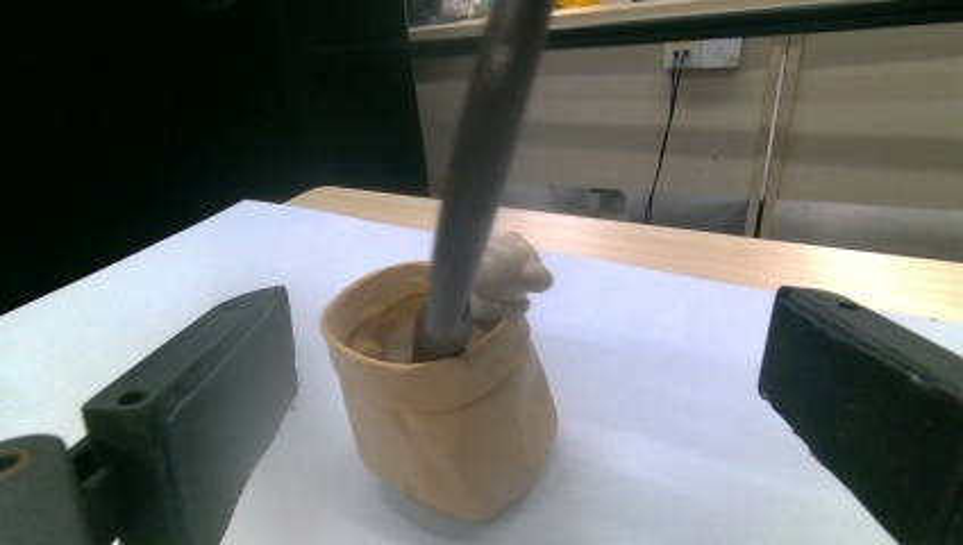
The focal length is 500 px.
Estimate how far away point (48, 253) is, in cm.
105.0
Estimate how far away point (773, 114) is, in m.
1.176
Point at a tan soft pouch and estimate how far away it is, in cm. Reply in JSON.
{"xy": [453, 414], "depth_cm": 16.1}
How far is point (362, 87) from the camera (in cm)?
130.3
